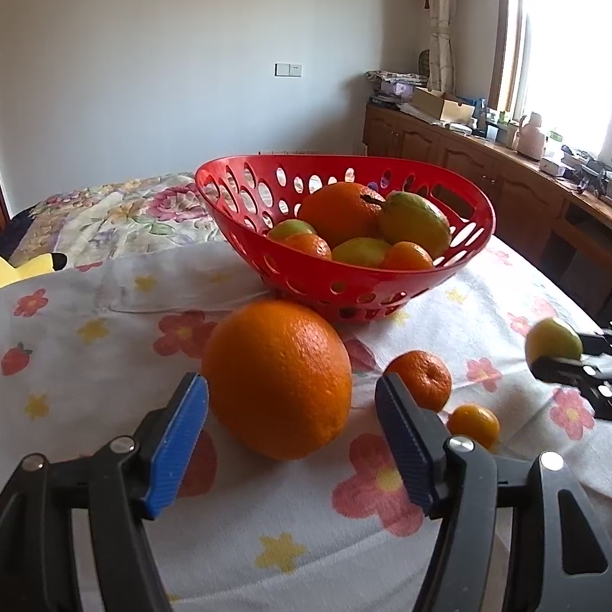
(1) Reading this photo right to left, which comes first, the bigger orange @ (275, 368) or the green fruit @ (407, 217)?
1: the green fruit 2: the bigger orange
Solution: 1
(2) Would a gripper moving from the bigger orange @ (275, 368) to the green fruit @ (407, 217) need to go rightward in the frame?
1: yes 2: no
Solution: 1
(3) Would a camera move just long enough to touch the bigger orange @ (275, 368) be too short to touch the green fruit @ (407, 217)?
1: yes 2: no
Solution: 1
